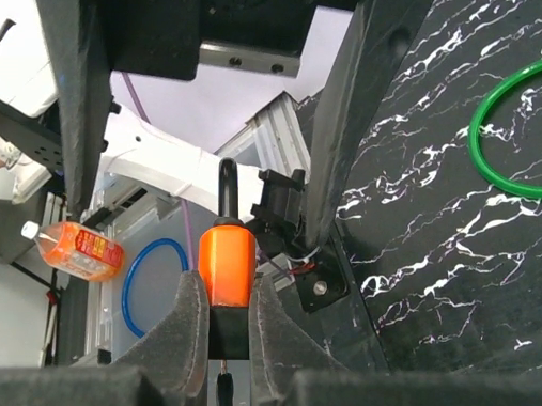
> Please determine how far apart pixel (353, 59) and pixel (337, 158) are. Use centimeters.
around 3.5 cm
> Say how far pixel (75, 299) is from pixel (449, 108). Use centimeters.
around 244.8 cm
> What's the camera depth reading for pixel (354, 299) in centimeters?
around 58.6 cm
